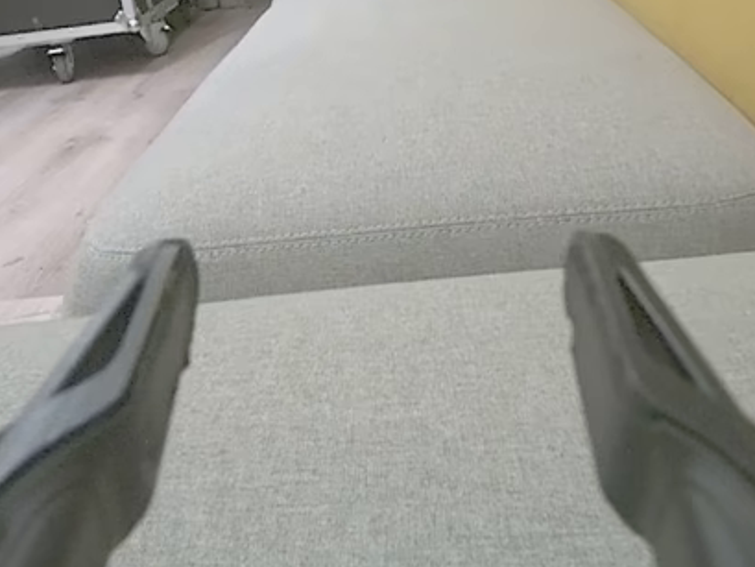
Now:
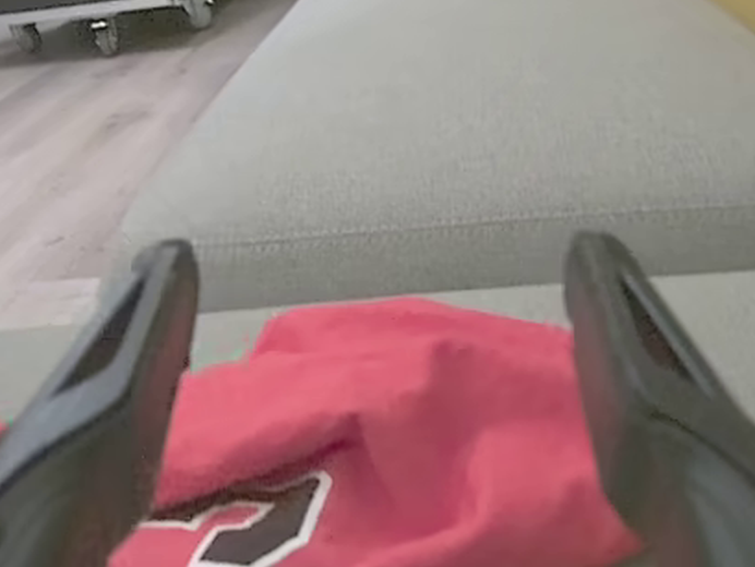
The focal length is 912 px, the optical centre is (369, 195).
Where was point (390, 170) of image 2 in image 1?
[338, 179]
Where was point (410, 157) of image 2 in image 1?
[357, 167]
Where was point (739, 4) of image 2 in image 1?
[666, 28]
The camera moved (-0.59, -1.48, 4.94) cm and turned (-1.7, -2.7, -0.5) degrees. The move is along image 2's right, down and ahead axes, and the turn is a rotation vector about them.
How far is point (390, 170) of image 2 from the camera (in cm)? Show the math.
In image 1: (338, 179)
Lens distortion: small
Without the rotation = (338, 179) rotated by (1.7, 2.7, 0.5) degrees = (381, 152)
Shift in y = 152 - 170 = -18 px
Pixels from centre = 152 - 195 = -43 px
Depth = (focal length × move down - pixels from centre × move ahead) / shift = (912 × (-1.48) - (-43) × 4.94) / (-18) = (-1349.76 - (-212.42)) / (-18) = -1137.34 / (-18) = 63.2 cm
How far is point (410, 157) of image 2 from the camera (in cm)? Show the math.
In image 1: (357, 167)
Lens distortion: small
Without the rotation = (357, 167) rotated by (1.7, 2.7, 0.5) degrees = (400, 140)
Shift in y = 140 - 157 = -17 px
Pixels from centre = 140 - 195 = -55 px
Depth = (focal length × move down - pixels from centre × move ahead) / shift = (912 × (-1.48) - (-55) × 4.94) / (-17) = (-1349.76 - (-271.7)) / (-17) = -1078.06 / (-17) = 63.4 cm
